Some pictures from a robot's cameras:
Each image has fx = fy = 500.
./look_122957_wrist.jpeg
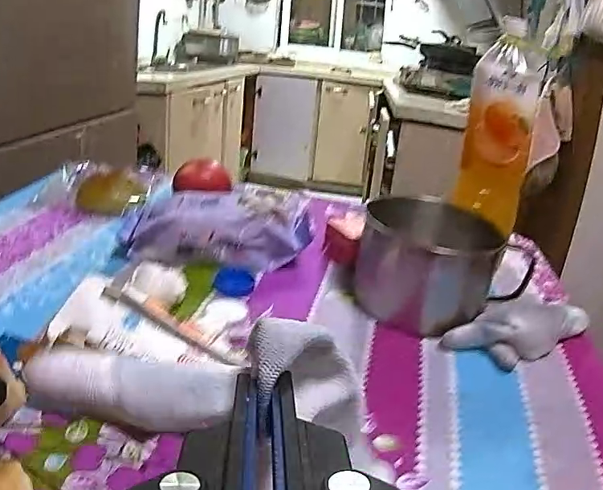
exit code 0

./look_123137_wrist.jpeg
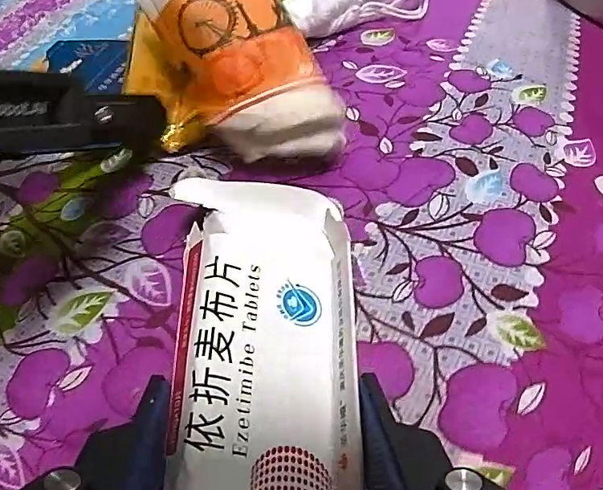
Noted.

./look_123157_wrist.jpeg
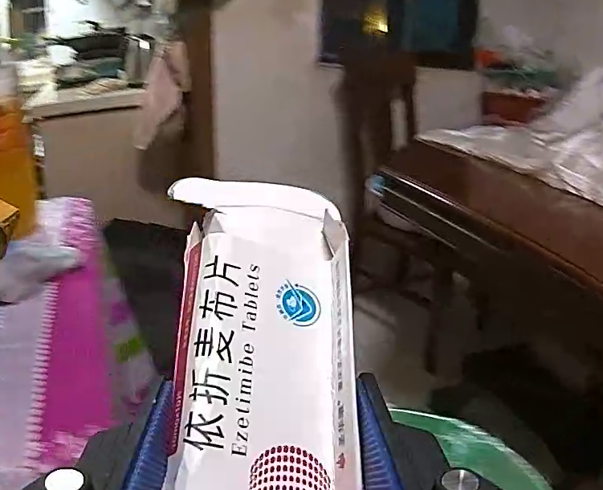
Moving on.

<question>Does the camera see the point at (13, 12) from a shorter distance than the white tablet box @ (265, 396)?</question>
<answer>Nope.</answer>
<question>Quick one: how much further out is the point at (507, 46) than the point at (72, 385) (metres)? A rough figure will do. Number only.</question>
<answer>1.3</answer>
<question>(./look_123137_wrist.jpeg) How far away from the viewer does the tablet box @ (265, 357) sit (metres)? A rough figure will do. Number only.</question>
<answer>0.1</answer>
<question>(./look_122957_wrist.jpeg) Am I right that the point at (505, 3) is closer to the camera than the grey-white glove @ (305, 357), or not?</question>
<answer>Nope.</answer>
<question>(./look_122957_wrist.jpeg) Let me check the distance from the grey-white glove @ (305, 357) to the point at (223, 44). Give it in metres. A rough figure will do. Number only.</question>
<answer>3.0</answer>
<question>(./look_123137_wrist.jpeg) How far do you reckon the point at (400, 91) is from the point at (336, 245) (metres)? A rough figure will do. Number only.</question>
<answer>0.1</answer>
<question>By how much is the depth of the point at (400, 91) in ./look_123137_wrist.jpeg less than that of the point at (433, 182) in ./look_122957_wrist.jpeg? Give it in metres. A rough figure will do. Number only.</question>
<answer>1.4</answer>
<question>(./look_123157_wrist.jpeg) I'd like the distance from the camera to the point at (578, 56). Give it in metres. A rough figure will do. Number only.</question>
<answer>1.6</answer>
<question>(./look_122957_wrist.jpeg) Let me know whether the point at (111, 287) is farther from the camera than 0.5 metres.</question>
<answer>Nope.</answer>
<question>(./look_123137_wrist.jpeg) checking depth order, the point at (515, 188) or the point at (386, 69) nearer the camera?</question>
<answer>point at (515, 188)</answer>
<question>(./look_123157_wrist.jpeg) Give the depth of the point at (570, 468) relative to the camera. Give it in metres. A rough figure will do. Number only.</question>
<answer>0.9</answer>
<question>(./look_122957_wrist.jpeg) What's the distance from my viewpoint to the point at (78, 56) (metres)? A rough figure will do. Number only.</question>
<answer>1.0</answer>
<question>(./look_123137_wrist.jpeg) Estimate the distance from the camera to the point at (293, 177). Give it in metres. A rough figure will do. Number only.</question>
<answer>0.2</answer>
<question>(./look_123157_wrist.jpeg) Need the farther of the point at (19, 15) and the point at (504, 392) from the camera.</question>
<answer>point at (19, 15)</answer>
